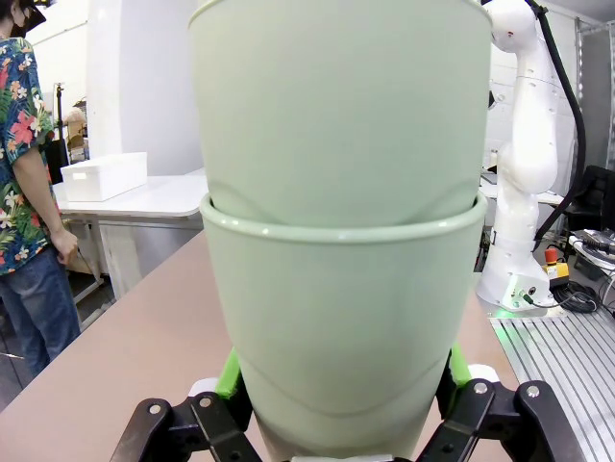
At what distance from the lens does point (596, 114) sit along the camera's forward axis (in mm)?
2440

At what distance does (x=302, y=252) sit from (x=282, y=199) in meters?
0.011

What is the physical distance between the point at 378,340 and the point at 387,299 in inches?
0.45

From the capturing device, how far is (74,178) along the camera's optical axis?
1.179 metres

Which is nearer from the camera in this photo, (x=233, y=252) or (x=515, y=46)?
(x=233, y=252)

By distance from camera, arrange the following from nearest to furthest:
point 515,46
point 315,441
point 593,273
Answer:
point 315,441, point 515,46, point 593,273

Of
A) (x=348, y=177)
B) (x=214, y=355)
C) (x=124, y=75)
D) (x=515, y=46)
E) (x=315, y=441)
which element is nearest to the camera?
(x=348, y=177)

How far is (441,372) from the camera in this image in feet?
0.317

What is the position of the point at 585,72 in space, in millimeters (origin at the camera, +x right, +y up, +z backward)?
(2824, 1670, -2456)

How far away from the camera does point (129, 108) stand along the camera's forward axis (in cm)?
175.4

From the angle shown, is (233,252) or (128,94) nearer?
(233,252)

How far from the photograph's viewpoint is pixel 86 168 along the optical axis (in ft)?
3.775

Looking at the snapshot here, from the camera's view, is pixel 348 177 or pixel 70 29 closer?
pixel 348 177

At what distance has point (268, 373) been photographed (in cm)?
8.9

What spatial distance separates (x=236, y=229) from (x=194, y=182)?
1522 millimetres

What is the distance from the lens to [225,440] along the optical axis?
3.17 inches

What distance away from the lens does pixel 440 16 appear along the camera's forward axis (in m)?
0.053

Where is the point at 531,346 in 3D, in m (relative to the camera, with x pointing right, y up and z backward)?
(0.473, -0.232, -0.611)

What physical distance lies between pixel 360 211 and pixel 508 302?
0.828 m

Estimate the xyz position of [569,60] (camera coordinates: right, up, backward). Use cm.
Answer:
(269.8, 182.5, -255.0)

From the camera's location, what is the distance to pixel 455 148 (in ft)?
0.216

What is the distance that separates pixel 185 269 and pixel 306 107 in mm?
640

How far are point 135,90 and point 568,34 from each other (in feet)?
13.021
